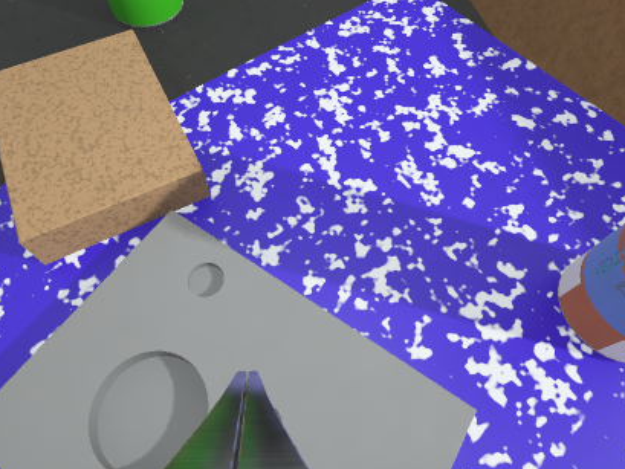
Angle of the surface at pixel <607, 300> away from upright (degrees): 0 degrees
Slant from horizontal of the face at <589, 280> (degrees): 90 degrees
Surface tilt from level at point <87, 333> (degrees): 0 degrees
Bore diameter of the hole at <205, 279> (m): 0.018 m
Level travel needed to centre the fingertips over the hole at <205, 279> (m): 0.067 m
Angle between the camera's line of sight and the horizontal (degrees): 63 degrees
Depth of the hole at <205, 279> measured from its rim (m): 0.004 m
